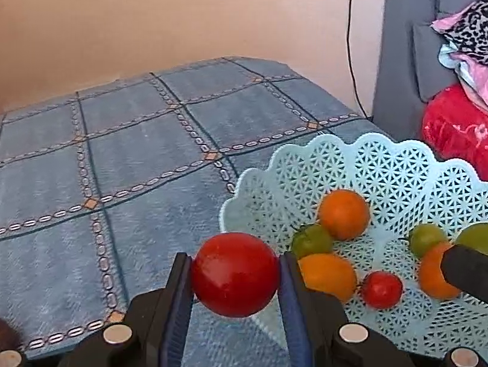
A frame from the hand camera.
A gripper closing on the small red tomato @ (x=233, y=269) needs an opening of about 3 centimetres.
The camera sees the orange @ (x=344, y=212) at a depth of 26 centimetres.
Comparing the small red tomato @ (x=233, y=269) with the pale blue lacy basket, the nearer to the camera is the small red tomato.
